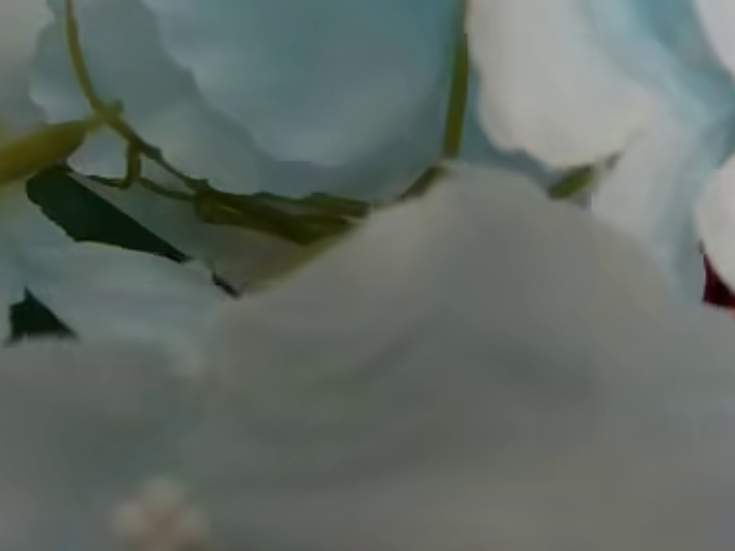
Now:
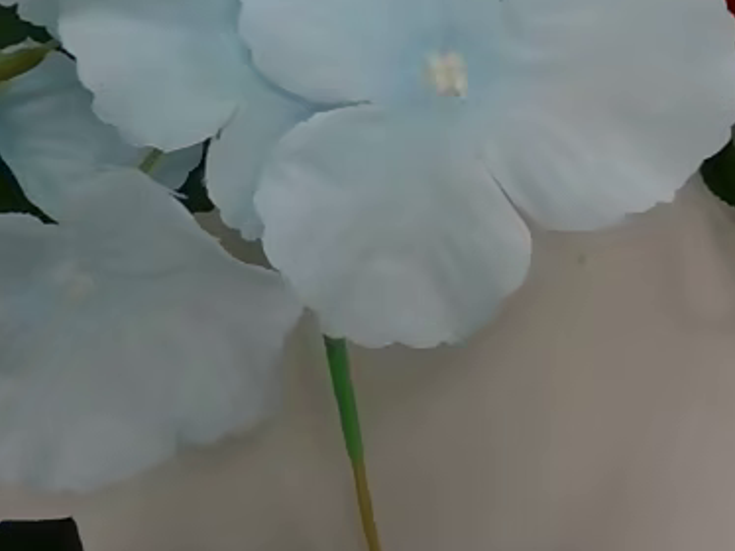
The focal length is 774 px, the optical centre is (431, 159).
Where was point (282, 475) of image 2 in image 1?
out of view
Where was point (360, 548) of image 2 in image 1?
out of view
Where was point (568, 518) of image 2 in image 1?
out of view
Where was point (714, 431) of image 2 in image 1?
out of view
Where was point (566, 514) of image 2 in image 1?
out of view
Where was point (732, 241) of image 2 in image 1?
out of view
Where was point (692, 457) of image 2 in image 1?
out of view
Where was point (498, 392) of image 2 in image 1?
out of view
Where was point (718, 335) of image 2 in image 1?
out of view
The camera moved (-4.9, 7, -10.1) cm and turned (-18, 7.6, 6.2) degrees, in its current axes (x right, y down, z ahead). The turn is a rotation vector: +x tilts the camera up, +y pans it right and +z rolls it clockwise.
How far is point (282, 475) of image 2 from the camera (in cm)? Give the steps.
In image 1: out of view, so can't triangulate
Depth: about 17.6 cm
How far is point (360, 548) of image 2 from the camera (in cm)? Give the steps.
In image 1: out of view, so can't triangulate
Depth: about 18.3 cm
